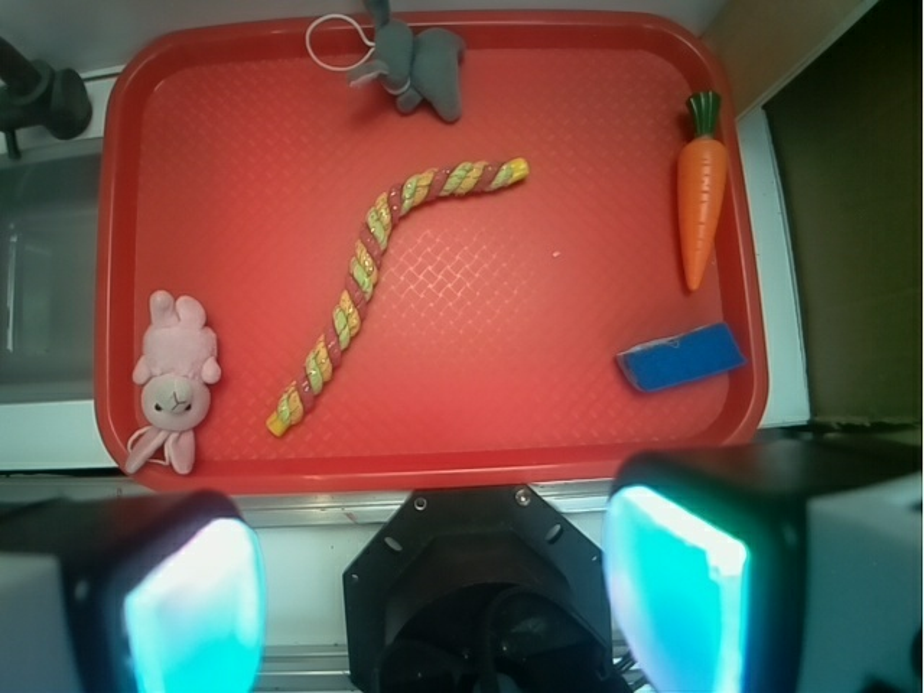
[request] If you measured straight from the pink plush bunny at pixel 173,380 to the grey plush bunny at pixel 417,65 with a ruler, what would you get, in inches? Just the number.
[reply] 9.3
[request] If you stretched a string from the tray at pixel 578,289 straight to the blue sponge at pixel 683,357, how long would it be, in inches? Just the number.
[reply] 2.9
[request] From this photo, how wide is the blue sponge at pixel 683,357, in inches? Just the number.
[reply] 1.1
